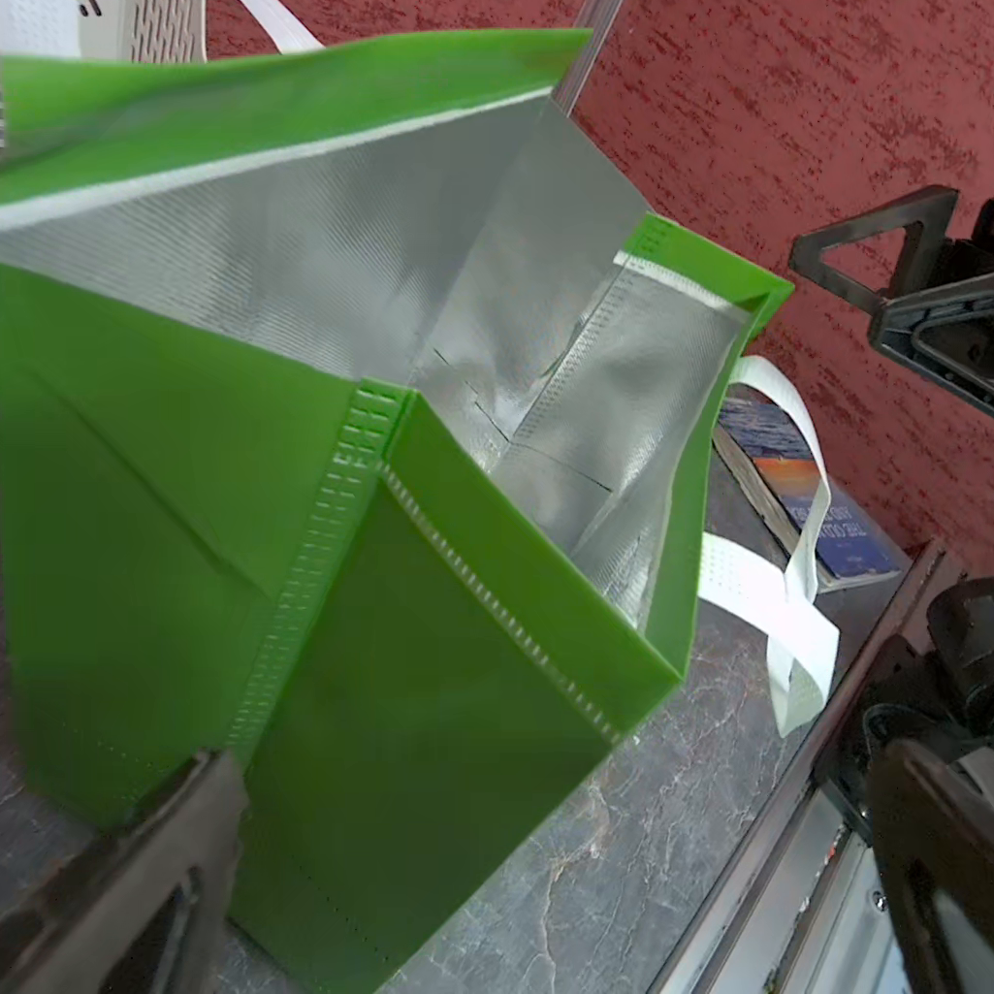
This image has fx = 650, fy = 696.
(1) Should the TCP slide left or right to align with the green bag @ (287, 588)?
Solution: left
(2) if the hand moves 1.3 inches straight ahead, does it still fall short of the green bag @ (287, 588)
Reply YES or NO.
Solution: YES
